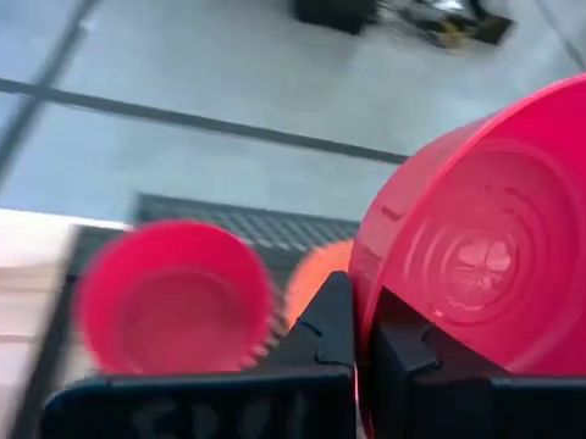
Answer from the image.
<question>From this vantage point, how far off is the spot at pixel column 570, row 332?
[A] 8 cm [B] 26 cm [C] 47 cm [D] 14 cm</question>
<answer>[D]</answer>
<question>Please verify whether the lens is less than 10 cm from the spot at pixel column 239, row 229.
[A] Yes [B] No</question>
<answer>[B]</answer>
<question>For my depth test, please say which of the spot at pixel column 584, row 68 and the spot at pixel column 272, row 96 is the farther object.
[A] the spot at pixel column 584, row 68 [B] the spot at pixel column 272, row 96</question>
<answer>[A]</answer>
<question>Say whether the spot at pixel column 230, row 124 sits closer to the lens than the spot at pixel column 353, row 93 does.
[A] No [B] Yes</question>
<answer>[B]</answer>
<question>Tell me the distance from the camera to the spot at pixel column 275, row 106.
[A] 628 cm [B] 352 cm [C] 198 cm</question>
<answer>[C]</answer>
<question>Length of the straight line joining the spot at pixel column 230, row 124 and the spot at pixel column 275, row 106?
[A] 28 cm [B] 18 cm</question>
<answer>[A]</answer>
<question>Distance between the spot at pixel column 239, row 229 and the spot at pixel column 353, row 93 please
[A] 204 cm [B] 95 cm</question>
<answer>[A]</answer>
